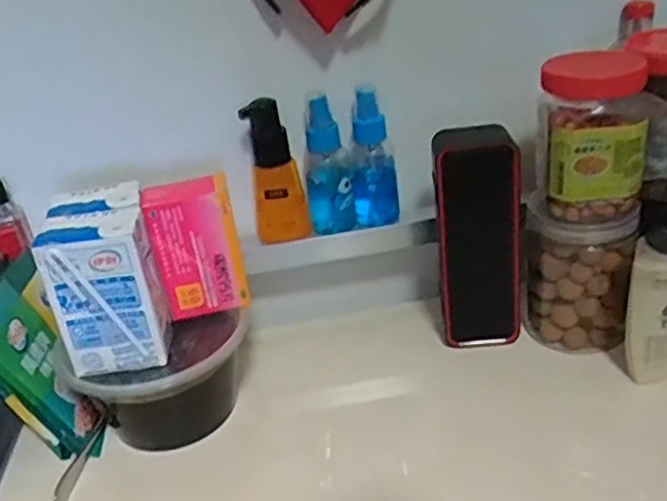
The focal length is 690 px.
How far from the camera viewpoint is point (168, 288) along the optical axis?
1.680 ft

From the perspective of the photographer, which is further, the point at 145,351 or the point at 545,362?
the point at 545,362

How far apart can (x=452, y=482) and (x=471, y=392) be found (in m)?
0.077

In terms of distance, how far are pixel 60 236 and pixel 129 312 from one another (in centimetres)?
6.6

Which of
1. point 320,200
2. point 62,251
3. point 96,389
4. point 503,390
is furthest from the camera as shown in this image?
point 320,200

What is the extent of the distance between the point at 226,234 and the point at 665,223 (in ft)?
1.153

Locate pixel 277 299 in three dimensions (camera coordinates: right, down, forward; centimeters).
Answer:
(-5.1, 4.5, 63.6)

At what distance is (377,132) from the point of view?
21.99 inches

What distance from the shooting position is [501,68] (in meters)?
0.617

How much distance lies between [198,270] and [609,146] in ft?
0.990

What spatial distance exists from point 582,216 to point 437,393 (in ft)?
0.551

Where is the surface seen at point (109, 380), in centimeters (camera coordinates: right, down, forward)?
(-15.6, 9.0, 48.2)

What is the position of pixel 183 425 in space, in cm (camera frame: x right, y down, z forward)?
(-12.2, 14.1, 56.1)

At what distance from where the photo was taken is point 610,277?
1.722ft

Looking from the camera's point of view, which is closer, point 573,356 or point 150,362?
point 150,362

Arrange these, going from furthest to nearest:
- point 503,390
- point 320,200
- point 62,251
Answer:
point 320,200 → point 503,390 → point 62,251

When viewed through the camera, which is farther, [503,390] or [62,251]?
[503,390]

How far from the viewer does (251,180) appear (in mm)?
569

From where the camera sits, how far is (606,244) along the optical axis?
1.682ft

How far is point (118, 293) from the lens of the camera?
455 millimetres

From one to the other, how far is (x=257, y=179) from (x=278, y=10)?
13.2cm

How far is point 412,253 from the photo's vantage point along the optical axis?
0.622 meters

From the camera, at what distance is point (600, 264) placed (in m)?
0.518
